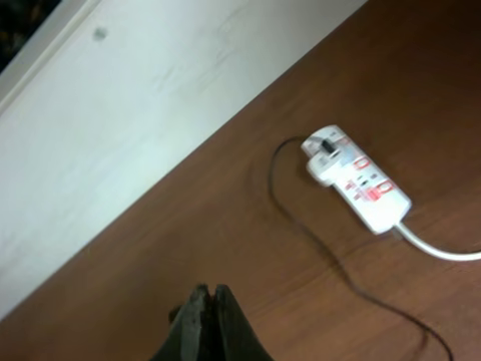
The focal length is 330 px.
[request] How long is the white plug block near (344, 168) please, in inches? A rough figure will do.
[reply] 8
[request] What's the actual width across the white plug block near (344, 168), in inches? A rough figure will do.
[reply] 3
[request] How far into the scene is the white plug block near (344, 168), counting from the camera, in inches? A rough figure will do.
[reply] 20
